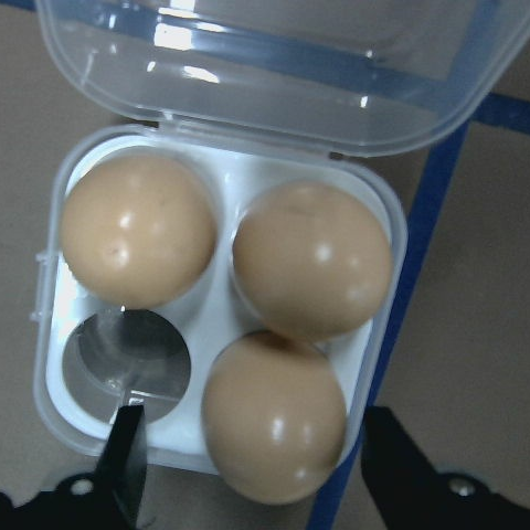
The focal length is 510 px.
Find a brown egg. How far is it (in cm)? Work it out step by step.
Position in the image: (311, 254)
Edges: (279, 186), (344, 333)
Apparent size = √((344 − 279)² + (333 − 186)²) = 161 px
Real size ≈ 4.2 cm
Distance from the camera = focal length × real size / apparent size = 510 × 4.2 / 161 = 13.3 cm
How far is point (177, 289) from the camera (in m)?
0.133
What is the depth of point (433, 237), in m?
0.179
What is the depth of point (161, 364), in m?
0.182
